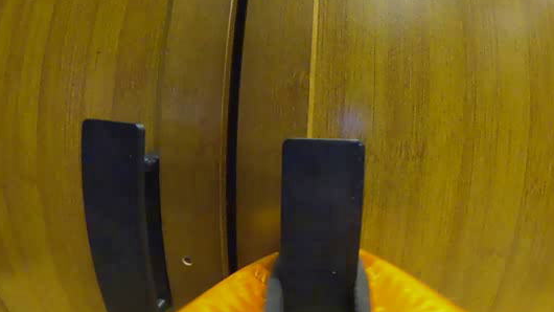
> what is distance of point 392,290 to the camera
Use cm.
Around 10.6 centimeters.
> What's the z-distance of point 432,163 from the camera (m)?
0.146 meters, roughly.
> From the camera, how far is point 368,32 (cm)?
Estimated at 14.0 centimeters.
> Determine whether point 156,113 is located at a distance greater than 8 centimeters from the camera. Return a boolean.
True
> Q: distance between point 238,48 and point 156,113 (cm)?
~5.4 centimeters
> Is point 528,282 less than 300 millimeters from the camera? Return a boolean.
True
